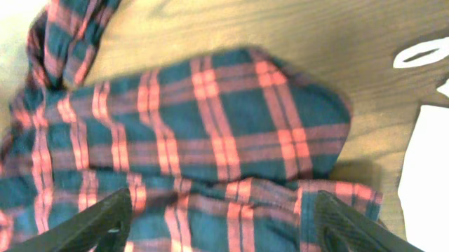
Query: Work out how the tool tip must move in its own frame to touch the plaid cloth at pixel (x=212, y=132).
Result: Left by 12 millimeters, then down by 45 millimeters, then forward by 160 millimeters
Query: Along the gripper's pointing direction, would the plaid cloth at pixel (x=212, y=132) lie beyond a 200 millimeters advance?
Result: No
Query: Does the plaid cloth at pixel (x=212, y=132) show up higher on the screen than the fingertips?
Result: Yes
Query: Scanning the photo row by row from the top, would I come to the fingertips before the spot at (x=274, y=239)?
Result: Yes
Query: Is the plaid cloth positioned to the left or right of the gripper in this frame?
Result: left
